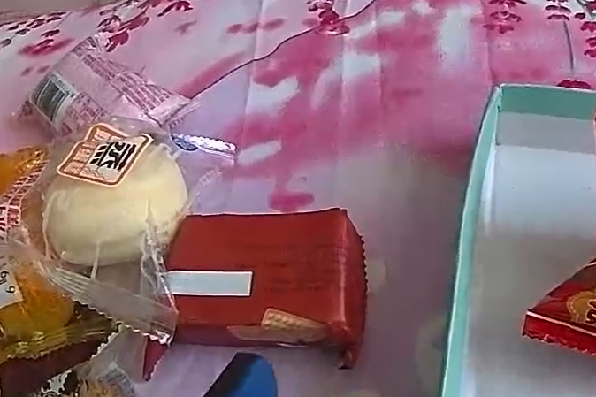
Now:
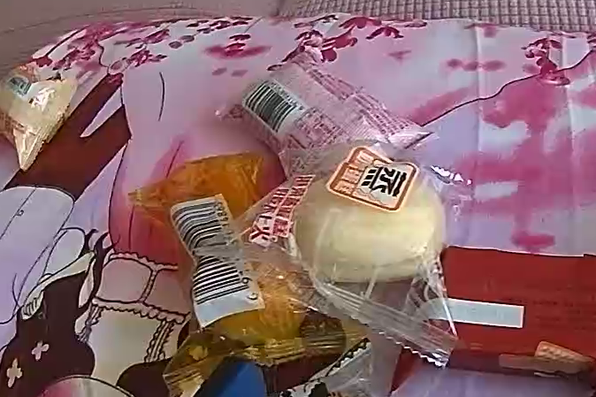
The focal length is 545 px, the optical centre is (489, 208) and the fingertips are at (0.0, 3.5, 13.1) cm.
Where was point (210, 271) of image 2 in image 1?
out of view
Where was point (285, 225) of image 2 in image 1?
[16, 213]
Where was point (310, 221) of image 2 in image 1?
[41, 207]
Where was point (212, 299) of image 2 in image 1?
out of view
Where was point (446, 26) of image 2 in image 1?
out of view
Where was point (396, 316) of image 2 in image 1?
[120, 296]
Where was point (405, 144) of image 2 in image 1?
[165, 116]
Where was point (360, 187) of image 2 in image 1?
[88, 165]
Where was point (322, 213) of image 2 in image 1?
[48, 197]
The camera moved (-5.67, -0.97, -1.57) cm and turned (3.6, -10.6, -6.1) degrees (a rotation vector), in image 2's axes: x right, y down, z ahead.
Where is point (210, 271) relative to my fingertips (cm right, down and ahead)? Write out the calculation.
In image 1: out of view, so can't triangulate
Estimated depth ≈ 16.5 cm
Right of the camera ≈ -9.4 cm
Down from the camera ≈ 2.1 cm
Offset = (right, down, depth) - fingertips = (-9.4, 2.1, 16.5) - (0.0, 3.5, 13.1) = (-9.4, -1.4, 3.4) cm
Between the fingers? no
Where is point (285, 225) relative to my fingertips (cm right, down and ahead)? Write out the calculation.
In image 1: (16, 213)
Lens distortion: too large to triangulate
Estimated depth ≈ 16.0 cm
Right of the camera ≈ -6.3 cm
Down from the camera ≈ 0.5 cm
Offset = (right, down, depth) - fingertips = (-6.3, 0.5, 16.0) - (0.0, 3.5, 13.1) = (-6.3, -3.0, 2.9) cm
Between the fingers? no
